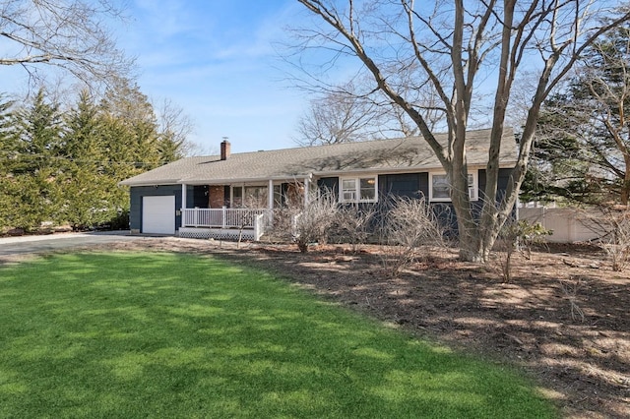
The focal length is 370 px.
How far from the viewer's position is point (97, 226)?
20.5 metres

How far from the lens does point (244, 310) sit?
16.6 feet

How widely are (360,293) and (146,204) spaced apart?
50.9 feet

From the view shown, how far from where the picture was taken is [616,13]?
29.5 feet

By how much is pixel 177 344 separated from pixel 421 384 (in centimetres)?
245

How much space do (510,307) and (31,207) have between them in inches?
800

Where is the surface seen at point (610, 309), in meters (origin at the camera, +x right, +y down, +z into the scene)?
(3.99, 1.35, 5.01)

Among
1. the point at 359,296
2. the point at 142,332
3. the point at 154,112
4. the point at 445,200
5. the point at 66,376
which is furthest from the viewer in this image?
the point at 154,112

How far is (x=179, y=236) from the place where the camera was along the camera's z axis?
1620 cm

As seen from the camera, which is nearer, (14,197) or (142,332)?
(142,332)

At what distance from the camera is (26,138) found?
1831cm

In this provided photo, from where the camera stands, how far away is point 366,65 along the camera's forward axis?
30.6 feet

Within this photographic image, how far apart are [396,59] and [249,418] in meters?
10.7

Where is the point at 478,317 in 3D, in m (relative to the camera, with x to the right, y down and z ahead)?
(2.06, 1.36, 4.68)

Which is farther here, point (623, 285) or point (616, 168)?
point (616, 168)

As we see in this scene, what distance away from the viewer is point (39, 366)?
3363 millimetres

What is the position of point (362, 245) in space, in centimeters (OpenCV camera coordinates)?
(154, 116, 1197)

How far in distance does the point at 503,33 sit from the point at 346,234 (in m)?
6.51

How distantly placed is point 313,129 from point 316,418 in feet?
102

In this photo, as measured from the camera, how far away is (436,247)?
7559mm

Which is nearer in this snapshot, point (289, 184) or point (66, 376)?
point (66, 376)

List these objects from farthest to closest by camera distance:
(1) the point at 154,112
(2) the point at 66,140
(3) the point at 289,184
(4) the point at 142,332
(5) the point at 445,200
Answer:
(1) the point at 154,112
(2) the point at 66,140
(3) the point at 289,184
(5) the point at 445,200
(4) the point at 142,332

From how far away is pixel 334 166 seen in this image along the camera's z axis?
48.4 feet
